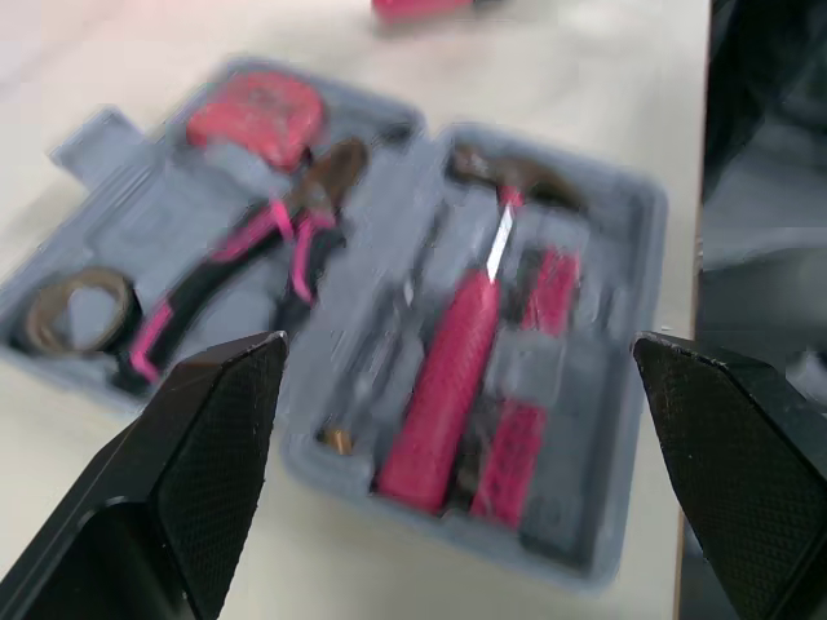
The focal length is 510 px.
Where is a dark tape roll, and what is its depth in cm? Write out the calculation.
Pixel: (35, 335)
Edges: (25, 311), (140, 311)
Size in the image = 140 - 25 = 115 px
True size ~ 4.3 cm
Depth = focal length * true size / size in the image = 510 * 4.3 / 115 = 19.1 cm
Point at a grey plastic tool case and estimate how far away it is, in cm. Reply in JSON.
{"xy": [164, 196], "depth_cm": 24.0}
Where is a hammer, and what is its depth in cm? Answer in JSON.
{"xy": [415, 474], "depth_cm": 17.4}
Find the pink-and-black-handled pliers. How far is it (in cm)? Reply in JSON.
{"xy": [303, 218], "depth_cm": 23.2}
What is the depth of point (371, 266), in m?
0.219
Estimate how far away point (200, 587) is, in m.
0.065
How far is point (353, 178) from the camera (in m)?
0.248
